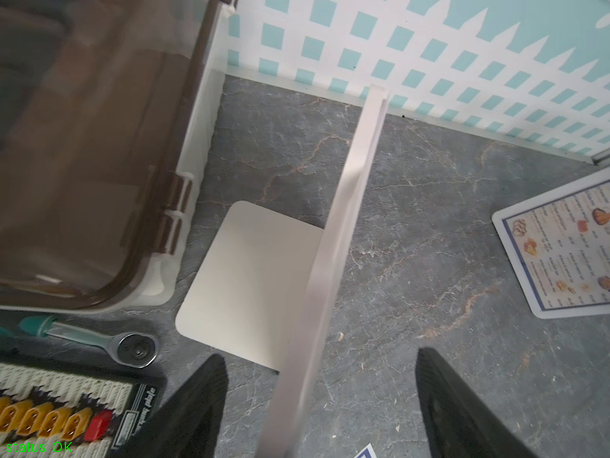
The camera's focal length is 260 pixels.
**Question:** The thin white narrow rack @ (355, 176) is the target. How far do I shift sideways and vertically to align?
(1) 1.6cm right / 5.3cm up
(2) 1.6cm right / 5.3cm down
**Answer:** 1

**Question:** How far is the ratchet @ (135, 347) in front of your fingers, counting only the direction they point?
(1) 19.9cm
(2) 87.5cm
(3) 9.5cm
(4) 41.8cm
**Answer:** 3

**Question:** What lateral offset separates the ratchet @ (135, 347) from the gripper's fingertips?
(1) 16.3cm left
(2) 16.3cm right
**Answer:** 1

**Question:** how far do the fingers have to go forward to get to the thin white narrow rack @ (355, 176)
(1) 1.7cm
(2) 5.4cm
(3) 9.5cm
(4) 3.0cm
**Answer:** 2

